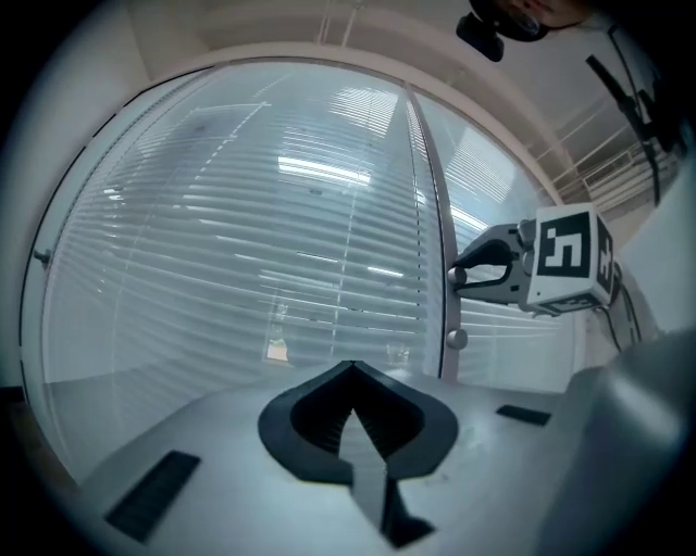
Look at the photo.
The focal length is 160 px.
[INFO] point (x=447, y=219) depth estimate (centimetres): 27.7
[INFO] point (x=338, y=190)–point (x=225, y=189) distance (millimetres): 194
